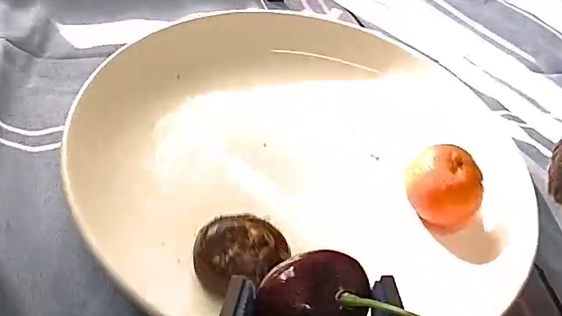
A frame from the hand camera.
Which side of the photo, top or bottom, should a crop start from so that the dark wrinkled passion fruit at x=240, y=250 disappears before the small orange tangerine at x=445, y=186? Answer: Bottom
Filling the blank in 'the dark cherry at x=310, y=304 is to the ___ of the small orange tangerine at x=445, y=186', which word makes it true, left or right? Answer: Left
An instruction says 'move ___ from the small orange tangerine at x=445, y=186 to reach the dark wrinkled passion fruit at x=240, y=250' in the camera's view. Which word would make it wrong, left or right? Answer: Right
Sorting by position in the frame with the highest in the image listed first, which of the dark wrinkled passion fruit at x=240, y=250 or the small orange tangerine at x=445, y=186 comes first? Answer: The small orange tangerine
